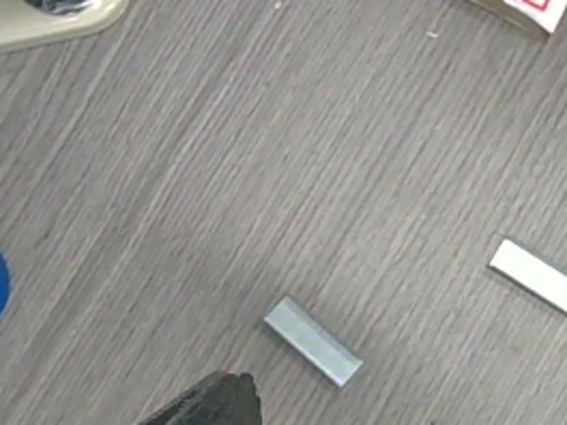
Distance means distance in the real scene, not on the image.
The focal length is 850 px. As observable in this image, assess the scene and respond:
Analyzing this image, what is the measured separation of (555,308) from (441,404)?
5.4 cm

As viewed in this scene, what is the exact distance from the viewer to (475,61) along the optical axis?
0.300m

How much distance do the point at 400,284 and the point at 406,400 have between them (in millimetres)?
41

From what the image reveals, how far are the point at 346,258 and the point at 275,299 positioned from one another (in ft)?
0.092

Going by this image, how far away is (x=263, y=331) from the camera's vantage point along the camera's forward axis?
29.4 cm

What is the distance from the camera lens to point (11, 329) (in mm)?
296

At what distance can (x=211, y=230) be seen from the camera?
0.297m

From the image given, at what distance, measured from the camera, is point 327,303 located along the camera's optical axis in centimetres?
29.4

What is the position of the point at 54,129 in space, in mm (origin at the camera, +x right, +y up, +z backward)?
(-74, 27, -301)

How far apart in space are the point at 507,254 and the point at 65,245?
0.493 feet

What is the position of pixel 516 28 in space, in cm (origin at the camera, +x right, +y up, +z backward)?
(8.4, 6.6, -30.0)

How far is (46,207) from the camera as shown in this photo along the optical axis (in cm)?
29.9

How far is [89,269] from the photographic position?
0.297 meters

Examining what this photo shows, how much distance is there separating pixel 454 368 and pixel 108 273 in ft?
0.400

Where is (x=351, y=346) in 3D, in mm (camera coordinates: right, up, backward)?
(24, -47, -293)

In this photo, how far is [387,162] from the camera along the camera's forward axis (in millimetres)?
298

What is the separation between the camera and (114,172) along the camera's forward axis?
0.300 meters

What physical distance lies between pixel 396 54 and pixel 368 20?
0.015 metres
